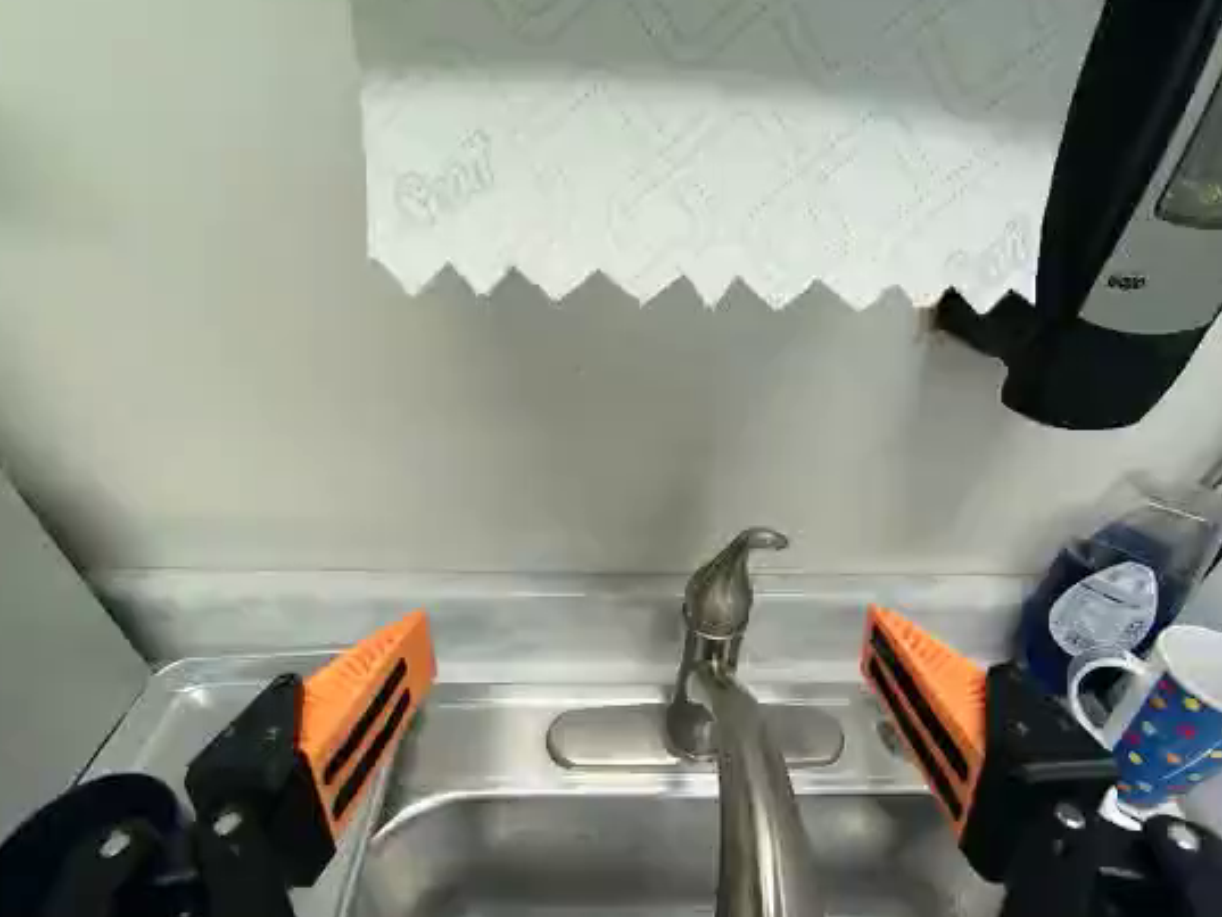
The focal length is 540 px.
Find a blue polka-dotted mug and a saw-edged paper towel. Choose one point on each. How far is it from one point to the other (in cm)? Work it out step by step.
Blue polka-dotted mug: pixel (1204, 697), depth ~ 36.8 cm
Saw-edged paper towel: pixel (774, 112), depth ~ 15.1 cm
Offset in the image plane ~ 43.2 cm
Depth offset = 36.8 - 15.1 = 21.7 cm
Straight-line distance = sqrt(offset in the image plane**2 + depth offset**2) = sqrt(43.2**2 + 21.7**2) = 48.3 cm
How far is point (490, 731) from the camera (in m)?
0.483
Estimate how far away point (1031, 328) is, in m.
0.305
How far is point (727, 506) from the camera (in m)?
0.470
